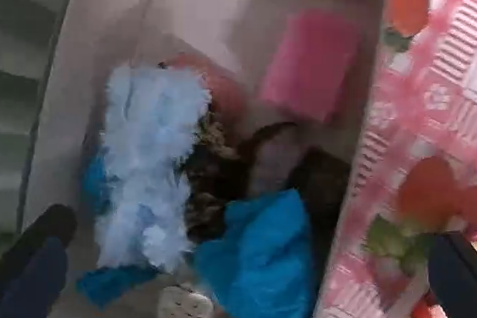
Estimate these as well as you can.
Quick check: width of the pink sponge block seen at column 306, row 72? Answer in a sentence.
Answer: In reality, the pink sponge block seen at column 306, row 72 is 2.1in wide.
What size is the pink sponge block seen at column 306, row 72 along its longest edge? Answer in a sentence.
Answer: The estimated length of the pink sponge block seen at column 306, row 72 is 3.0in.
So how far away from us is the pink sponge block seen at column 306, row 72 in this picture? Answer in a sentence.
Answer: Measured from the camera, the pink sponge block seen at column 306, row 72 is 11.8in away.
